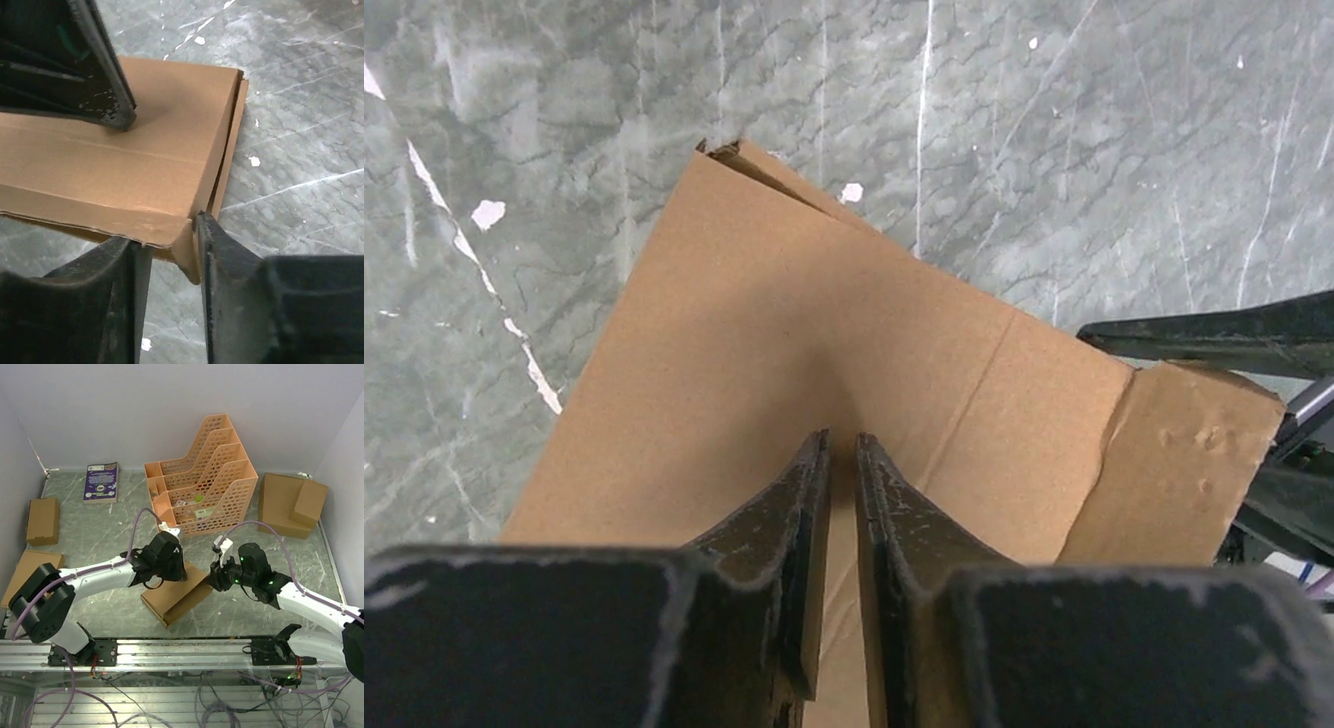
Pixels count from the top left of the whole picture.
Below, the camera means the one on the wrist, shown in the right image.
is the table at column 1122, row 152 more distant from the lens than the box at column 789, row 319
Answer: Yes
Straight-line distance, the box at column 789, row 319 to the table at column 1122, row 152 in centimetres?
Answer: 19.6
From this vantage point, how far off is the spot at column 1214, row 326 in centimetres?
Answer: 13.9
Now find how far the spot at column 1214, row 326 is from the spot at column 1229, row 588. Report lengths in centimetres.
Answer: 12.7
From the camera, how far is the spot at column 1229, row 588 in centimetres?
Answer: 3.3
